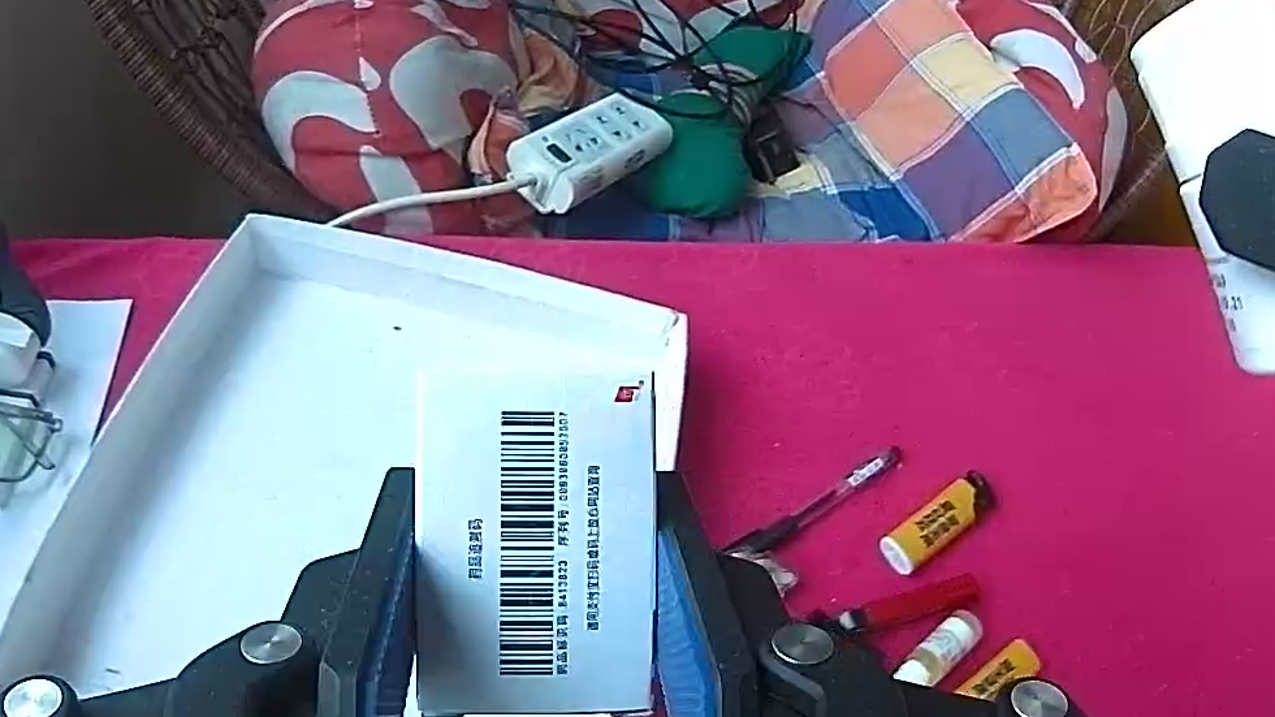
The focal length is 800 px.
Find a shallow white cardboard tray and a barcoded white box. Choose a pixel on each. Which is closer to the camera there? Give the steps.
Shallow white cardboard tray: pixel (254, 437), depth ≈ 38.5 cm
Barcoded white box: pixel (536, 466), depth ≈ 10.4 cm
Comparison: 10.4 < 38.5
Answer: barcoded white box
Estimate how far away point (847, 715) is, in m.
0.066
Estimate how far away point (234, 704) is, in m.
0.067
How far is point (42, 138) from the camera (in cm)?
61.6
